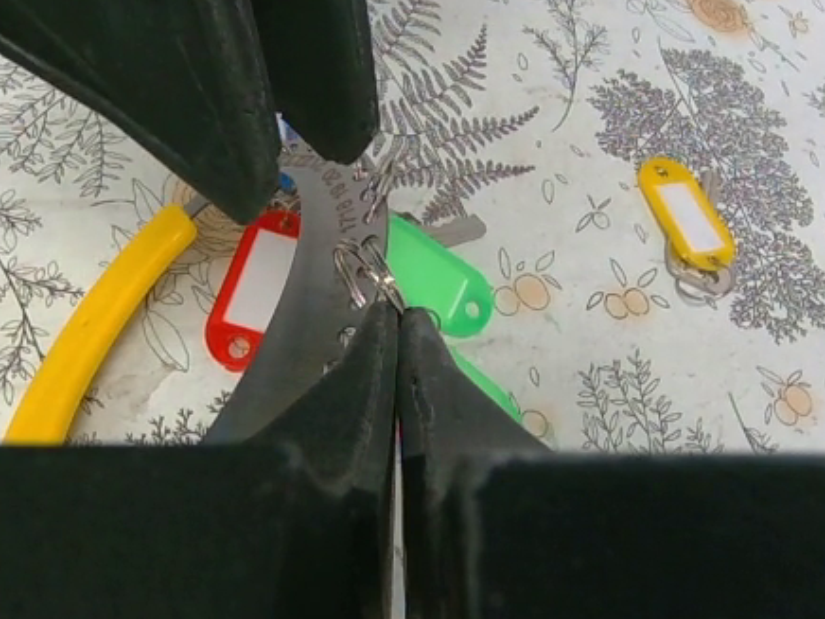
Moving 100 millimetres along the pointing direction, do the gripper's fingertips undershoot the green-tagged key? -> nope
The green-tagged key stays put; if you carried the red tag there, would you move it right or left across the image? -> right
